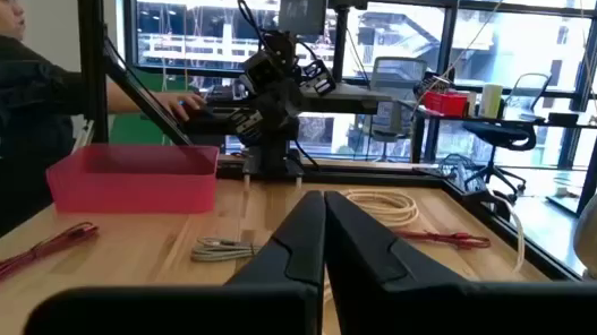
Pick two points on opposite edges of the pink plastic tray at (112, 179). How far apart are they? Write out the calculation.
Physical size ≈ 24.9 cm
Edge pixels: (46, 177), (215, 180)
Size in the image = √((215 − 46)² + (180 − 177)²) = 169 px
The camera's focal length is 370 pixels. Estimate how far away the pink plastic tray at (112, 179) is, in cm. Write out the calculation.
Depth = focal length × physical size ÷ size in the image = 370 × 24.9 ÷ 169 = 54.5 cm
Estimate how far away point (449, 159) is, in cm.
356.1
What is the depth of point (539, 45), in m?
3.560
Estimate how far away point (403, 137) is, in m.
3.042
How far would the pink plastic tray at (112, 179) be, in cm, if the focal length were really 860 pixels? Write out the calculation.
Depth = focal length × physical size ÷ size in the image = 860 × 24.9 ÷ 169 = 126.7 cm
